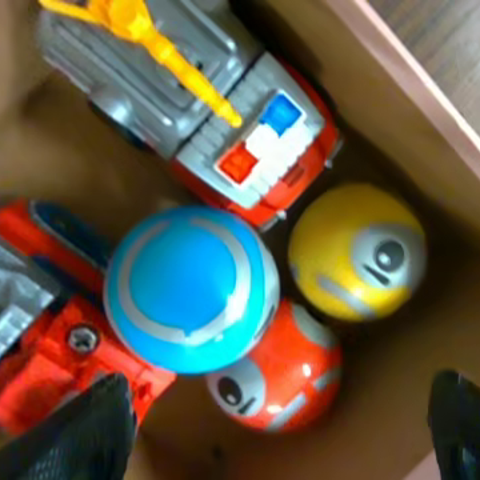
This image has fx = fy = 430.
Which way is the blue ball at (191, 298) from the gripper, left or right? Left.
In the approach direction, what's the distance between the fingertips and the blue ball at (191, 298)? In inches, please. 1.6 inches.
